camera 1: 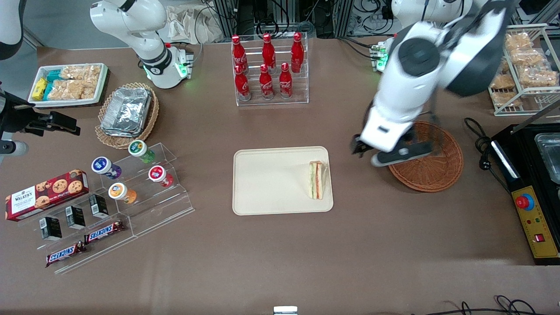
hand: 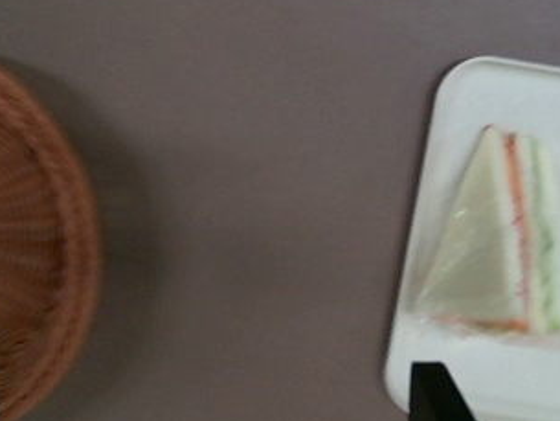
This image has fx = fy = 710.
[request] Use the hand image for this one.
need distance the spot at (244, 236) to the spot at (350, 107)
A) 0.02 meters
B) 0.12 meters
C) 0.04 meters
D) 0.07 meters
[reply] B
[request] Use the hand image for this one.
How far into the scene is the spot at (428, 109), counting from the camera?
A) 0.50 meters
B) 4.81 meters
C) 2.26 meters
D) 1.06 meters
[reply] A
